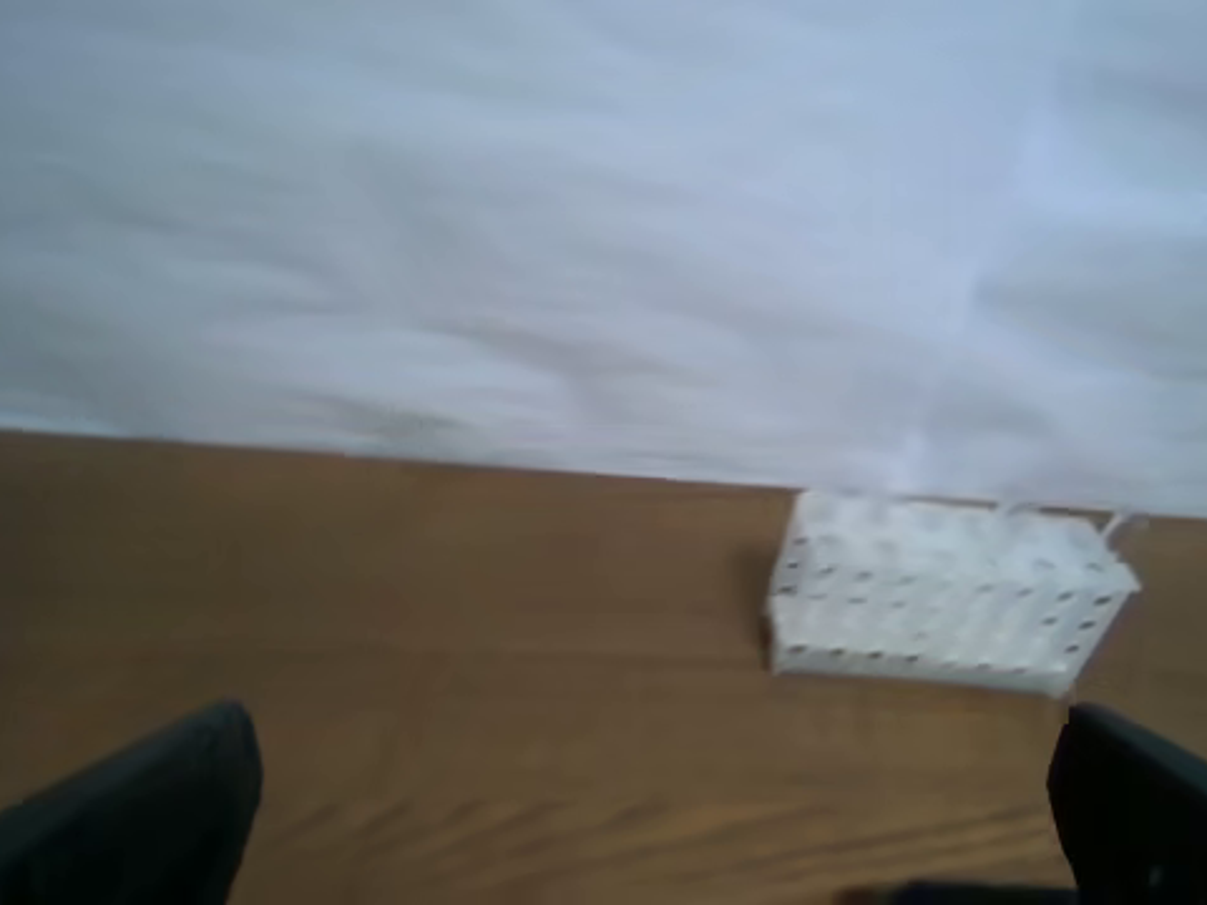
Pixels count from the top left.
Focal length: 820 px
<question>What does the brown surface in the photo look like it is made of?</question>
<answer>Wood</answer>
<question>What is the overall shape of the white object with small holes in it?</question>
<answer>It is roughly box-shaped, like a rectangular basket.</answer>
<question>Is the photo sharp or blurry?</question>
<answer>Somewhat blurry</answer>
<question>Not the length, the width: how wide is the item near (946, 592)?</question>
<answer>Approx. 0.104 m.</answer>
<question>How long is the item near (946, 592) in actual size?</question>
<answer>Approx. 0.189 m.</answer>
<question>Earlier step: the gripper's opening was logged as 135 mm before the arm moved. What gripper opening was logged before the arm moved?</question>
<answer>The logged gripper opening was 135 mm.</answer>
